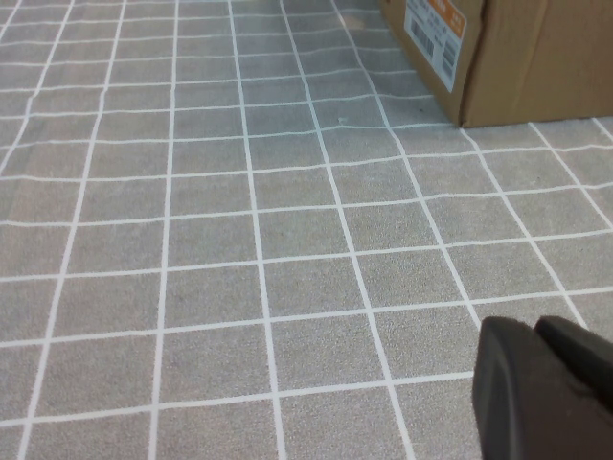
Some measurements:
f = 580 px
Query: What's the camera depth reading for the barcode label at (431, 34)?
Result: about 16.4 inches
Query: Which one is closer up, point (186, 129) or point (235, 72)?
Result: point (186, 129)
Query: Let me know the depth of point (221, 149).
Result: about 14.7 inches
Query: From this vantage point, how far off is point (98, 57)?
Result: about 18.4 inches
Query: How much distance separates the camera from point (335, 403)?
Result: about 9.5 inches
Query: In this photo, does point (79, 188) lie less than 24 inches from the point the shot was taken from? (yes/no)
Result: yes
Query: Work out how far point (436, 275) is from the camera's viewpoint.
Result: about 11.6 inches
